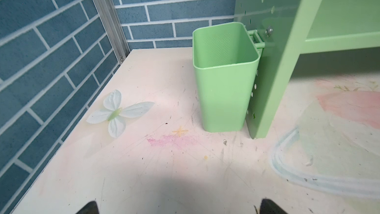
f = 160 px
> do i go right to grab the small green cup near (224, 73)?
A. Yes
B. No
A
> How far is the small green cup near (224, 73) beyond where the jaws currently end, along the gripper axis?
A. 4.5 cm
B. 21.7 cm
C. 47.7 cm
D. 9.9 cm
D
